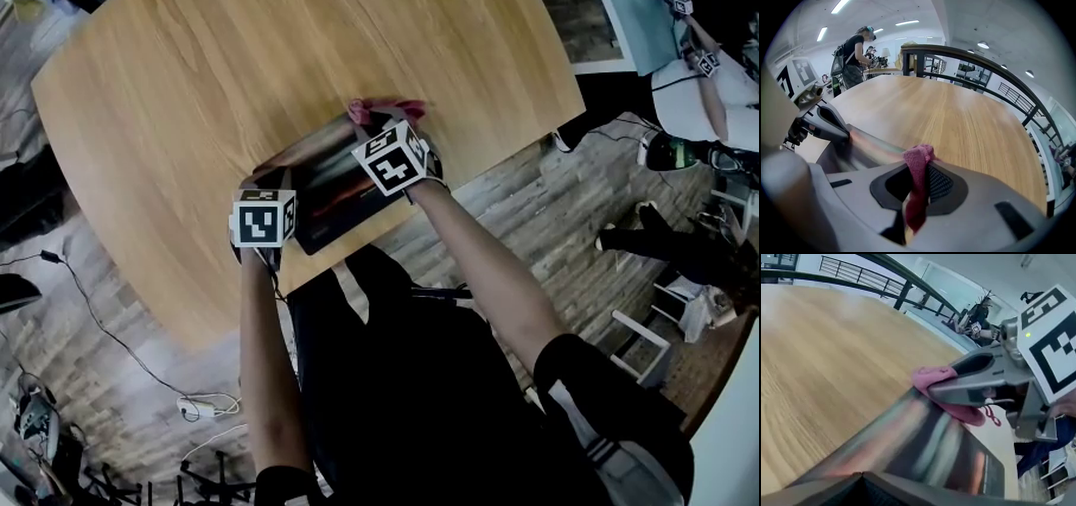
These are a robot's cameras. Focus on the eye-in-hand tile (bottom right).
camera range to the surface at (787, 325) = 18 centimeters.
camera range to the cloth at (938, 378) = 21 centimeters.
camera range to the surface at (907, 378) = 25 centimeters.
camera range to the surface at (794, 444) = 8 centimeters.
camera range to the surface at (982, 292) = 470 centimeters.
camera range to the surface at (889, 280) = 492 centimeters.
